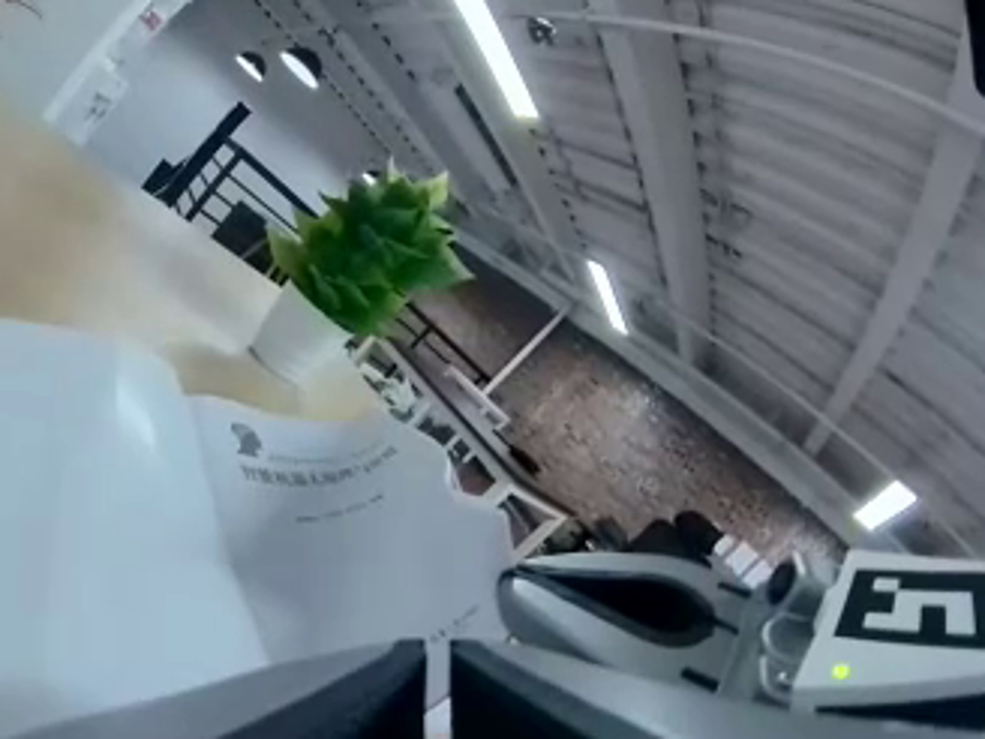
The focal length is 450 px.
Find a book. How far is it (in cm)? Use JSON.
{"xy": [64, 542], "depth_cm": 14.2}
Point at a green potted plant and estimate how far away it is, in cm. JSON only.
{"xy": [376, 247], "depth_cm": 47.4}
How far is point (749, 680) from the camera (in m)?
0.124
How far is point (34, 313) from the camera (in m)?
0.242
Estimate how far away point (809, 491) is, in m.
3.552
